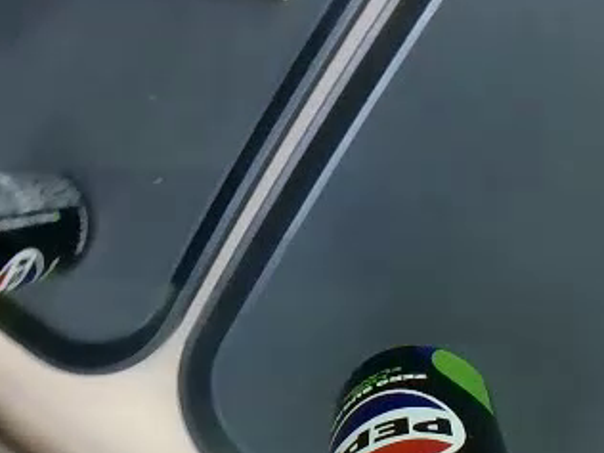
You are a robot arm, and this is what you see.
**Question:** Let me know the depth of point (148, 260). (in inches)
**Answer:** About 12.8 inches

**Question:** What's the distance to point (211, 371) from the camera position? (in inches)
**Answer:** About 12.9 inches

**Question:** Camera-wise, point (77, 75) or point (601, 43), which is closer?
**Answer:** Point (601, 43)

**Question:** What is the distance between the camera and point (73, 104)? (in inches)
**Answer:** About 12.8 inches

